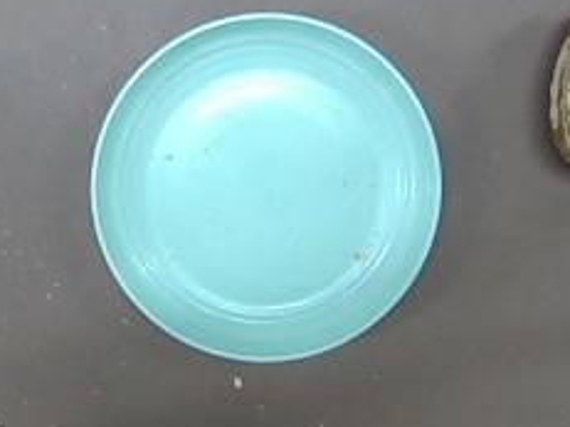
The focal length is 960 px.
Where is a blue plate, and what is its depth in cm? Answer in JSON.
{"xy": [265, 164], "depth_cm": 55.8}
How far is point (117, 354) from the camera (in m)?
0.578
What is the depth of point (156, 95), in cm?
54.8
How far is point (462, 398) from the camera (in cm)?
57.7
